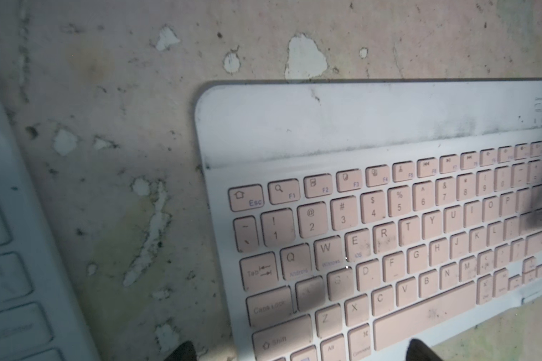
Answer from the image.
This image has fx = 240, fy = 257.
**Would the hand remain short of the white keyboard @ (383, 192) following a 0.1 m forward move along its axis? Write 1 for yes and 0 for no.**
0

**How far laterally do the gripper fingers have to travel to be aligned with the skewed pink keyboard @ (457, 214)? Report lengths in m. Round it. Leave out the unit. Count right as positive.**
+0.09

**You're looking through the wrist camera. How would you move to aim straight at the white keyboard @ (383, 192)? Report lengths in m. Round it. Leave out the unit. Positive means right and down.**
[+0.04, -0.04]

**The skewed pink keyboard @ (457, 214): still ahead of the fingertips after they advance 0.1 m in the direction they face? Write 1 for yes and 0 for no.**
0

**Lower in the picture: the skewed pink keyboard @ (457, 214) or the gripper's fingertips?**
the gripper's fingertips

